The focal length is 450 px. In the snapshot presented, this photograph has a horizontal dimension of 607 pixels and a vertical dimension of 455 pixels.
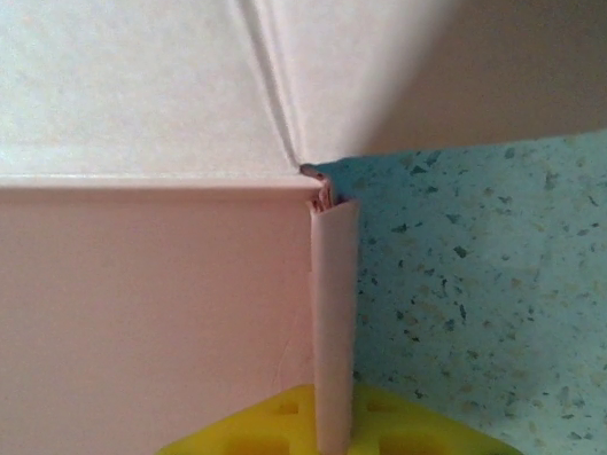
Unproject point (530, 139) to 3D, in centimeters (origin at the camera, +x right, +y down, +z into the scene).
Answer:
(4.6, -1.8, 8.9)

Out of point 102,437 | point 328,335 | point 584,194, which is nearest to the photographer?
point 328,335

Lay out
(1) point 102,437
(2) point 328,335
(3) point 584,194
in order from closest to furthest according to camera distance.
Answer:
(2) point 328,335, (3) point 584,194, (1) point 102,437

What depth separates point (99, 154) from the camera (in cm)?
10.1

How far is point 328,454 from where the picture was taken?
2.61 inches

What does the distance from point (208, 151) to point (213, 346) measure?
0.046m

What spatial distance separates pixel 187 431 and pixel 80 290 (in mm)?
44

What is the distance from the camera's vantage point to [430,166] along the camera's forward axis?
0.096 m

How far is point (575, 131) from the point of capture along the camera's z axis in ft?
0.285

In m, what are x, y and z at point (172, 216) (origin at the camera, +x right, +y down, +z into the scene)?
(-0.030, -0.003, 0.105)

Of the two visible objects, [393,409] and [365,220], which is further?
[365,220]

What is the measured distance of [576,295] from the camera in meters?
0.091

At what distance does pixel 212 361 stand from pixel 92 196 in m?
0.048

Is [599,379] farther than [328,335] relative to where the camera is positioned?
Yes

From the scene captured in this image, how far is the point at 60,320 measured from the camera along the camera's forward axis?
0.113 metres

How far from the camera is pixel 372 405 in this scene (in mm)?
80

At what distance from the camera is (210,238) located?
0.344ft

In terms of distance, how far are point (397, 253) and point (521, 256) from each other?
26mm

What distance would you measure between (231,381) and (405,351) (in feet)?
0.139

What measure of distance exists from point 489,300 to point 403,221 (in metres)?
0.026

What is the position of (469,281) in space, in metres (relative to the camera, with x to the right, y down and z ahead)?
(0.036, 0.012, 0.096)

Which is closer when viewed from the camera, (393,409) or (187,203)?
(393,409)

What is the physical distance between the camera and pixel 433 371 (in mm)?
100
